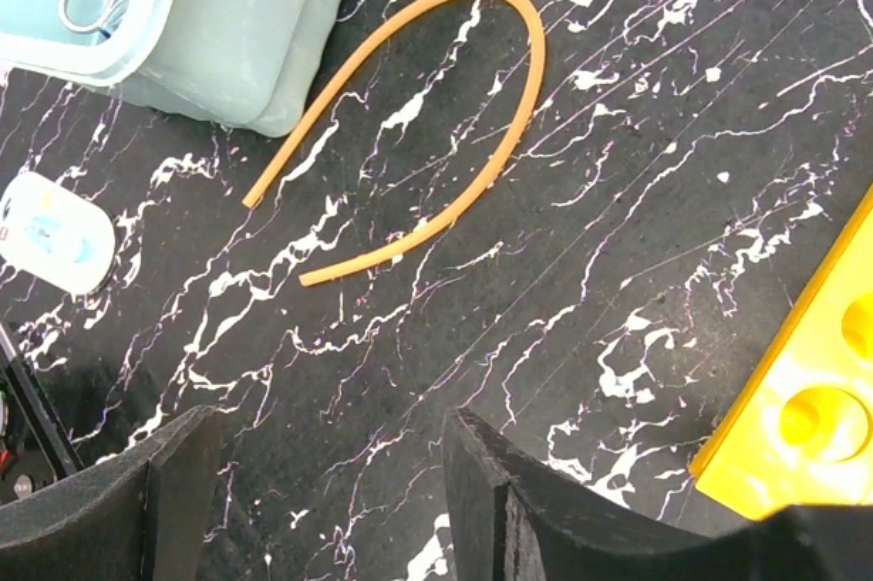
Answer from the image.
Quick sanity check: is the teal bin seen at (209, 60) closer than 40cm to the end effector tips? Yes
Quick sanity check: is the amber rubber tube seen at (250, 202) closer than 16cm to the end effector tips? No
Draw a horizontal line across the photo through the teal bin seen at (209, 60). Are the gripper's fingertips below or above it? Below
